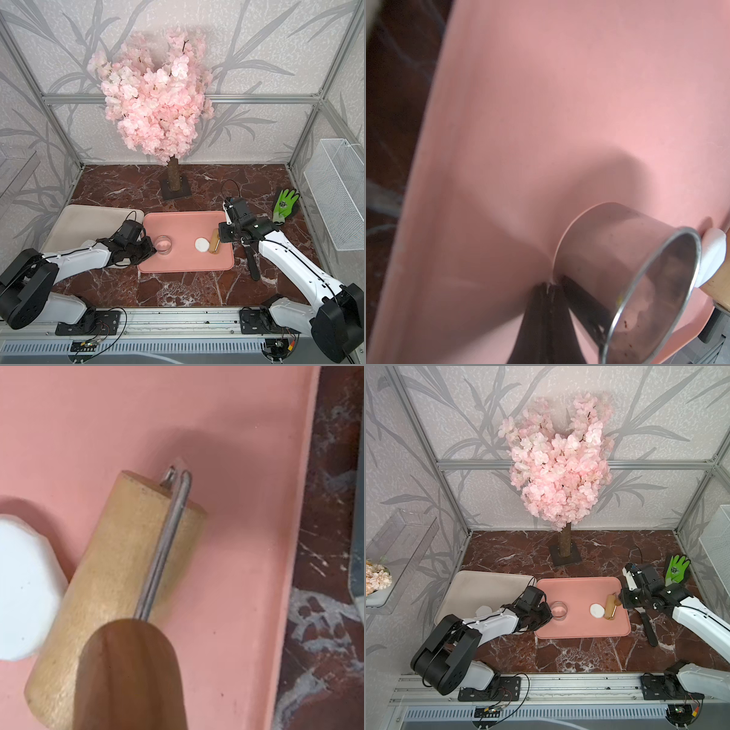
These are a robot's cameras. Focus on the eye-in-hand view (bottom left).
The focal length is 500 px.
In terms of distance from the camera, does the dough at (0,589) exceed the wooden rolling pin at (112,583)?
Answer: yep
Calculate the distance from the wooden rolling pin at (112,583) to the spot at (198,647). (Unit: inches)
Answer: roughly 2.4 in
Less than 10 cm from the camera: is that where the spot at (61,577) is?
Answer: nope
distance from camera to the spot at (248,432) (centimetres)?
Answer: roughly 22.2 cm
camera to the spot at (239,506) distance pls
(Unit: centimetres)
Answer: roughly 22.4 cm
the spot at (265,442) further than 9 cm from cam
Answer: yep
